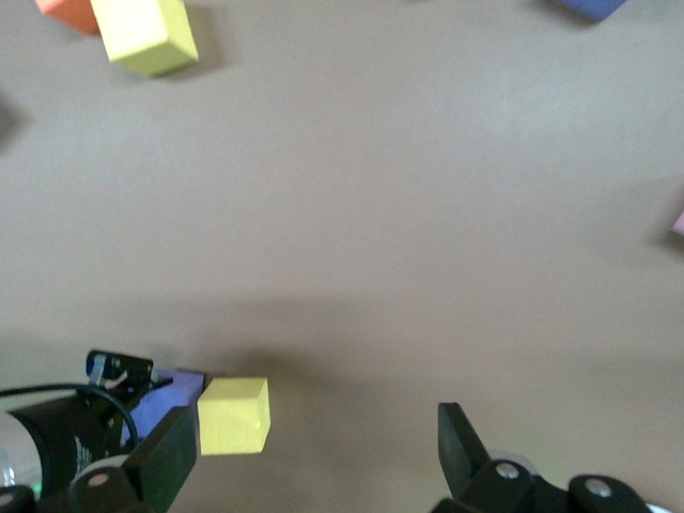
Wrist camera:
Q1. move needed by the fingertips to reach the yellow block @ 233,410, gripper frame
A: 9.5 cm left, 11.5 cm up, 22.5 cm forward
B: 9.5 cm right, 11.5 cm up, 22.5 cm forward
C: 9.5 cm right, 11.5 cm down, 22.5 cm forward
D: 9.5 cm left, 11.5 cm down, 22.5 cm forward
A1. D

Q2. Should the jaws be shifted right to match up with the purple block @ 186,389?
A: Yes
B: No
A2. B

Q3. Would the gripper still be short of the purple block @ 186,389 after advancing 16 cm in the direction it points?
A: No
B: Yes
A3. B

